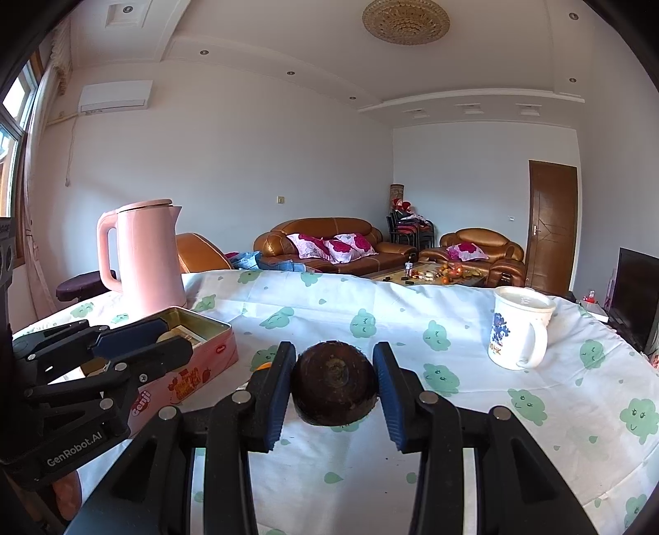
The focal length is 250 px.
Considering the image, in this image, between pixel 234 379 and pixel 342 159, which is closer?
pixel 234 379

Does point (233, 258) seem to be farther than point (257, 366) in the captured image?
Yes

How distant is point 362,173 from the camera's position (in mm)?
3899

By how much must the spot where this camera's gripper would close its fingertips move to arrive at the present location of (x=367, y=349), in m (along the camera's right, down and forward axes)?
(0.048, 0.056, 0.213)

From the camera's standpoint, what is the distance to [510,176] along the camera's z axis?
118.73 inches

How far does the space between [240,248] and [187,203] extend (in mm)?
812

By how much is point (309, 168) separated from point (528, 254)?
3546 millimetres

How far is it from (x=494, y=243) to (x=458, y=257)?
70.6 cm

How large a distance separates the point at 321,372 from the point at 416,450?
0.05 m

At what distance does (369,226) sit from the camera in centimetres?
378.6

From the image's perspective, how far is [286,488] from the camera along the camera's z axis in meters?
0.14

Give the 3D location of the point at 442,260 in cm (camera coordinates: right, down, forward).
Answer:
(147.3, -31.1, 314.5)

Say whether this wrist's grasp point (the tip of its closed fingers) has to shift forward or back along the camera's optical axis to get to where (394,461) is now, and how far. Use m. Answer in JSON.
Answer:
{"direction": "forward", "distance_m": 0.034}

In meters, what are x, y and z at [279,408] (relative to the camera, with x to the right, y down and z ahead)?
(-0.019, 0.044, 0.081)

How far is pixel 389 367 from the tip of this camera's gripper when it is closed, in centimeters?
4.0

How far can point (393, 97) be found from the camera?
3.09m

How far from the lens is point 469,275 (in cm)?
205.2

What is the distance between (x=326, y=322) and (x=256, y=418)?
0.35 metres

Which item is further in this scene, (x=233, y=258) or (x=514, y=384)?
(x=233, y=258)

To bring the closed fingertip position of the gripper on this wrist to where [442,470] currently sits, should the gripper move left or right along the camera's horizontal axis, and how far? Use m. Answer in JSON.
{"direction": "right", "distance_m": 0.026}

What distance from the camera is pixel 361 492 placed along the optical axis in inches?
5.36

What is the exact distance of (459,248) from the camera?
3183 millimetres

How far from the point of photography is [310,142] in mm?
3093

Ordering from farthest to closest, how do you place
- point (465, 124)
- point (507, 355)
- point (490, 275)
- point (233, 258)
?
point (465, 124), point (490, 275), point (233, 258), point (507, 355)

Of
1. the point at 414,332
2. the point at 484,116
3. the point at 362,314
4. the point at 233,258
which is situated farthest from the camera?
the point at 484,116

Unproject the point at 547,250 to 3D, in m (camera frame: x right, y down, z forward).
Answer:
(3.314, -0.507, 2.836)

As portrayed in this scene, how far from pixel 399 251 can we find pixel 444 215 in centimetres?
132.2
